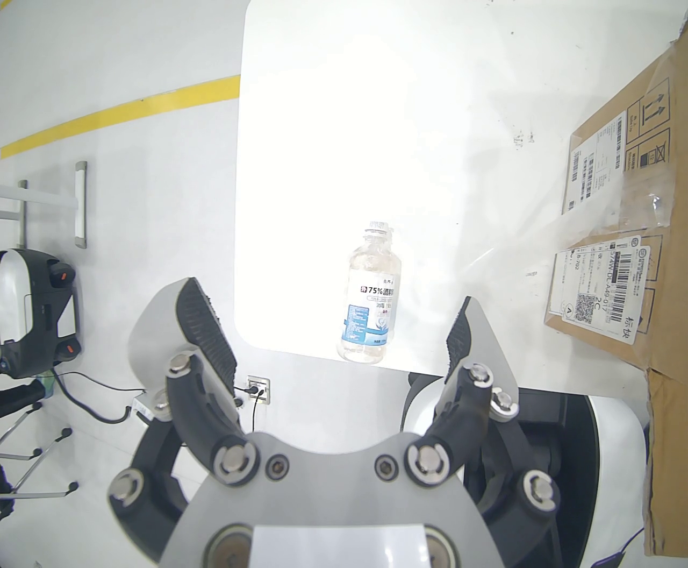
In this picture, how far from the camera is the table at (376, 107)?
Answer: Approx. 34.8 cm.
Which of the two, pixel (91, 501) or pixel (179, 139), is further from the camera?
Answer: Pixel (91, 501).
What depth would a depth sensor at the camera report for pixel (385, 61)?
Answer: Approx. 33.9 cm.
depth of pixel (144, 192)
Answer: Approx. 122.3 cm.
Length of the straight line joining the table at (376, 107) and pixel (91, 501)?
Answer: Approx. 265.3 cm.
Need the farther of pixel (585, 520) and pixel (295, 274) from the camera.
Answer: Pixel (585, 520).
